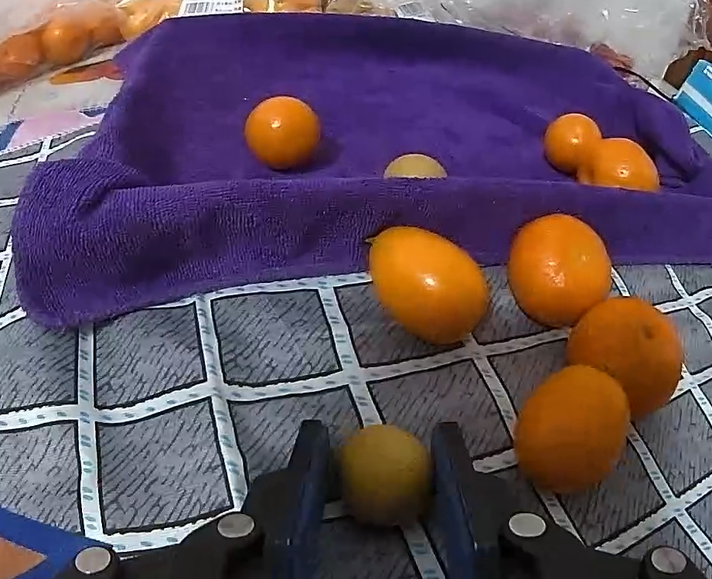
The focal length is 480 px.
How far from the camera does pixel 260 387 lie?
13.3cm

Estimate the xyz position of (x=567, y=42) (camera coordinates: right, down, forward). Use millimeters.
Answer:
(184, -223, 353)

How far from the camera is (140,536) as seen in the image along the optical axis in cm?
9.6

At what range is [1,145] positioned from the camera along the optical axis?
205mm

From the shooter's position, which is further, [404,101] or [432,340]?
[404,101]

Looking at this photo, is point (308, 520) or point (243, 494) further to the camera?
point (243, 494)

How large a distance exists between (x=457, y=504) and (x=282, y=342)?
0.260ft

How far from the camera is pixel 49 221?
11.8cm

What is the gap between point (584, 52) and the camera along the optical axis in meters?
0.321

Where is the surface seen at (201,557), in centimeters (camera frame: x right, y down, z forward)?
(-2.5, 4.3, 6.5)

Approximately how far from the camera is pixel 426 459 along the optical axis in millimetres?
106

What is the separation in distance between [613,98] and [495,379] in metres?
0.256

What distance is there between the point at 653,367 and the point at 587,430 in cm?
3.7

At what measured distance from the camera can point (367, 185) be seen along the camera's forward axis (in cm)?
14.7

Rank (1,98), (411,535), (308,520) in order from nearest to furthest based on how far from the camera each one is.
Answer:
(308,520) → (411,535) → (1,98)

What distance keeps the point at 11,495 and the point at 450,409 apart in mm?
130

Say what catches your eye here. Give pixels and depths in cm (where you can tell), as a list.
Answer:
- purple towel (387, 88): 27.6 cm
- yellowish fruit (414, 167)
- small yellow fruit (385, 475): 10.1 cm
- patterned bedspread (171, 382): 12.8 cm

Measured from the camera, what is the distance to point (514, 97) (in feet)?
0.979
